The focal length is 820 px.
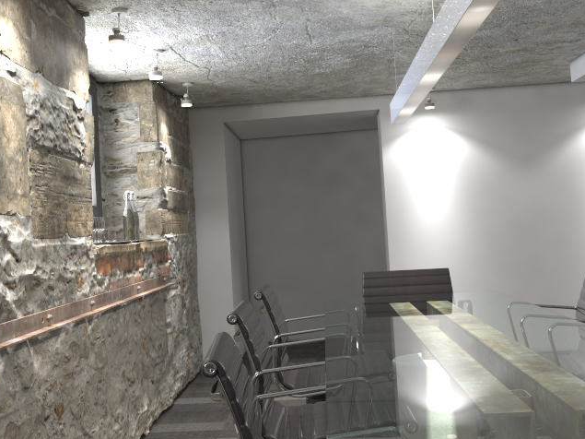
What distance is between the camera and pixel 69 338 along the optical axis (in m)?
3.29

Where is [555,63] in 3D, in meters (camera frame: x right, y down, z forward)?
(1.83, -1.09, 5.77)

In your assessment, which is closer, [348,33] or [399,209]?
[348,33]

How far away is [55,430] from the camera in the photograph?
3.07 meters

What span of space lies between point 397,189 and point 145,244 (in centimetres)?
266

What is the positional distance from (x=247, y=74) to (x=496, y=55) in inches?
64.5

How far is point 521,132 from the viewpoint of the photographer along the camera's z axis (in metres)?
6.66

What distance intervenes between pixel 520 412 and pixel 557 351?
76 cm

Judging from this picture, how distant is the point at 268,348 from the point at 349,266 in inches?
199

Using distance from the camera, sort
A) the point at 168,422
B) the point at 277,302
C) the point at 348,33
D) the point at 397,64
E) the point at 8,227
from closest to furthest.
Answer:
the point at 8,227 → the point at 277,302 → the point at 348,33 → the point at 168,422 → the point at 397,64

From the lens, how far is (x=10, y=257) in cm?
271

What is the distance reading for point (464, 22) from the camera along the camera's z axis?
2.23 metres

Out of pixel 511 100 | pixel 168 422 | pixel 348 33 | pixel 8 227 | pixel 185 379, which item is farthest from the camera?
pixel 511 100

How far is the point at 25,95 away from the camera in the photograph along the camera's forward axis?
2949 millimetres

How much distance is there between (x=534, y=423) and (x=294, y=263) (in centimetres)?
655

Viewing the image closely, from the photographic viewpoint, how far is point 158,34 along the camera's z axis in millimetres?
4225

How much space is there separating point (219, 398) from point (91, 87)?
378 cm

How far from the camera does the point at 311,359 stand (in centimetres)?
690

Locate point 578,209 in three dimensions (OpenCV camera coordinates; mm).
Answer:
(2278, -80, 6640)

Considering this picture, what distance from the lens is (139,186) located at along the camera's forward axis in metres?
5.42

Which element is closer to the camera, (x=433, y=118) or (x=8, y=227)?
(x=8, y=227)

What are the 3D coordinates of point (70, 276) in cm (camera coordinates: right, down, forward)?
(-91, 23, 331)

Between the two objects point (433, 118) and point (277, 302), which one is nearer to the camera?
point (277, 302)
